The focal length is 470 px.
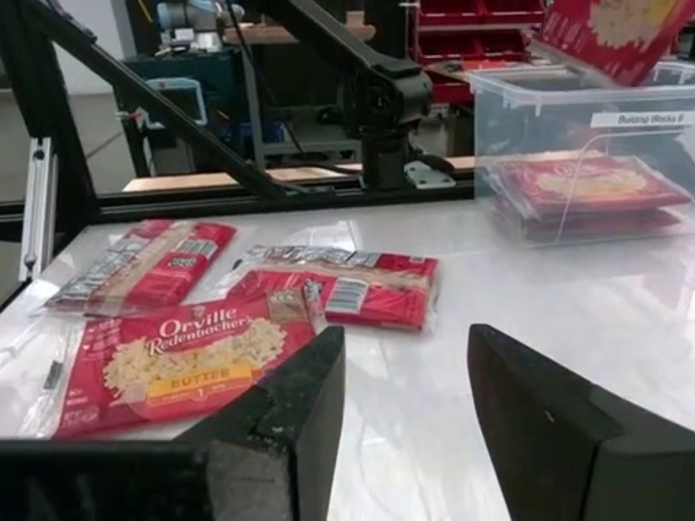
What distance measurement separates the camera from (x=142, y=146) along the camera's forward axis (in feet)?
7.841

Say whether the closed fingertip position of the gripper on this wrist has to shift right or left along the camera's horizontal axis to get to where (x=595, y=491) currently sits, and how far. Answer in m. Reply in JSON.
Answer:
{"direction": "right", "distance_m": 0.018}

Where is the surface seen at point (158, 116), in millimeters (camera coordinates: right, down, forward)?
(-192, -147, 481)

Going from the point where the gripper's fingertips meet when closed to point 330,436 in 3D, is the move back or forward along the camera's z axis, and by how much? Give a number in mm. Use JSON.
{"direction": "back", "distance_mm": 25}

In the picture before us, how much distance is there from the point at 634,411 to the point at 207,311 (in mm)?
306

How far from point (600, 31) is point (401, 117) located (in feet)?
0.664

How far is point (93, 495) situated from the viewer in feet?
0.119

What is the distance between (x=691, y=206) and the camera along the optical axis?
0.445 m

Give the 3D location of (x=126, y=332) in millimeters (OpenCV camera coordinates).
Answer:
(-149, 49, 320)

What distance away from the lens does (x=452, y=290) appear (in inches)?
15.02

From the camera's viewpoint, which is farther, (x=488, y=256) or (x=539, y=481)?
(x=488, y=256)

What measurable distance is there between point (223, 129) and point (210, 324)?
227.7 cm

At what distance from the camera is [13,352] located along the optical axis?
1.060 ft

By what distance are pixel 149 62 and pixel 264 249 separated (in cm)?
210.5

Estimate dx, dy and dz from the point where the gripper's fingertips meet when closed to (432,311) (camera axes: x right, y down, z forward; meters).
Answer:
(0.051, 0.020, 0.247)

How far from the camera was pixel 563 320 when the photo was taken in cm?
34.0

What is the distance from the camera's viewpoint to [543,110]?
372mm

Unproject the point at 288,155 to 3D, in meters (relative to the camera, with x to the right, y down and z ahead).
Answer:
(-0.343, -0.617, 2.765)

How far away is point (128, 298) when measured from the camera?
0.364 m

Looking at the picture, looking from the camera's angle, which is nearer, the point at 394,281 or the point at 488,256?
the point at 394,281

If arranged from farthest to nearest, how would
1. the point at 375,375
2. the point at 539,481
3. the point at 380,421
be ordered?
the point at 375,375
the point at 380,421
the point at 539,481

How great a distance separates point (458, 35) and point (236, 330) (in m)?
3.720

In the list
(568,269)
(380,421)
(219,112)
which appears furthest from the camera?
(219,112)

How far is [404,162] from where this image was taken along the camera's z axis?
21.80 inches

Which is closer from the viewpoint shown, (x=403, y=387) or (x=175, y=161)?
(x=403, y=387)

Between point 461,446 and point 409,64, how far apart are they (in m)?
0.418

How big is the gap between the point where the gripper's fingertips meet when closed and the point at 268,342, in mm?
212
